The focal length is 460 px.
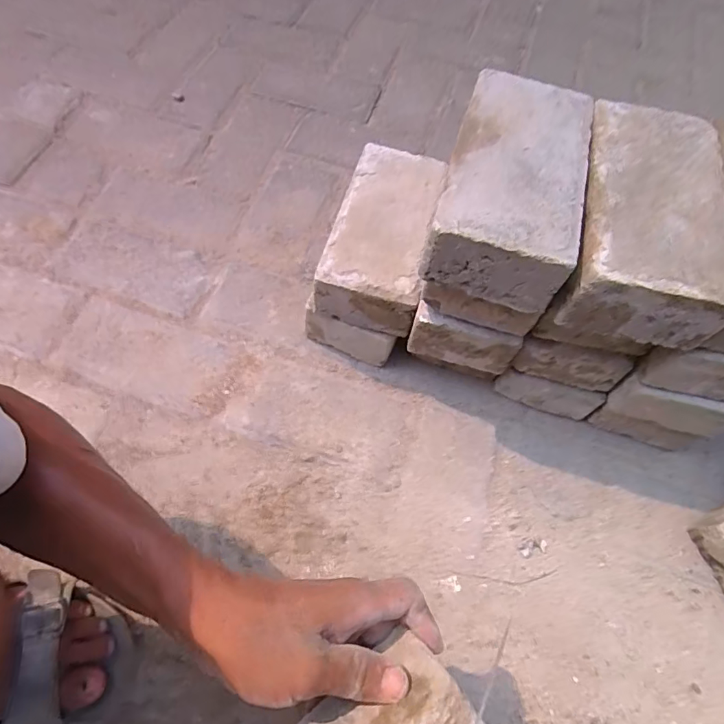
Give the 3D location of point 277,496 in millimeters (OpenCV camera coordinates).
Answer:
(-91, 144, 495)

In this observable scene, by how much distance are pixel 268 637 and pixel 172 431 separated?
33.5 cm

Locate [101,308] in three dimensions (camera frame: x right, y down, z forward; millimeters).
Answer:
(-315, -64, 559)

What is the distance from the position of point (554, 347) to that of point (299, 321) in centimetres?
28.7

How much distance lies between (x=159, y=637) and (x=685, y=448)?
1.908 feet

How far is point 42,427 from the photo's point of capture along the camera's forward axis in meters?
0.298

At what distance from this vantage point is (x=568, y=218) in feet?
1.095

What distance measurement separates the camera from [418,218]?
0.485 metres

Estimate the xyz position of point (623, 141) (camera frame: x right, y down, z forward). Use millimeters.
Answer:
(213, -180, 377)

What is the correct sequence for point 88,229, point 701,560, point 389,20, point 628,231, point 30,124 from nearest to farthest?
point 628,231 → point 701,560 → point 88,229 → point 30,124 → point 389,20

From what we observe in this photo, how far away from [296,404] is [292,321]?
10.4 cm

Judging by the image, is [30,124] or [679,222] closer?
[679,222]

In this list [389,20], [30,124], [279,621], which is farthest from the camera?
[389,20]

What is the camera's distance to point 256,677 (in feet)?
0.728

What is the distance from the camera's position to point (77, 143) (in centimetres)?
67.3

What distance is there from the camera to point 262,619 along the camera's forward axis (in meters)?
0.235

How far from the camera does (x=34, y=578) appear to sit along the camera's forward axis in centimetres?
41.1

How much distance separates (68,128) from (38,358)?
1.226 feet

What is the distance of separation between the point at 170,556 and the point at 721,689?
0.522m

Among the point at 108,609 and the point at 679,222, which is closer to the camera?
the point at 679,222

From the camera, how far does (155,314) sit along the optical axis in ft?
1.840

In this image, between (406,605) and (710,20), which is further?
(710,20)

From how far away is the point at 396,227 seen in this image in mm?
479
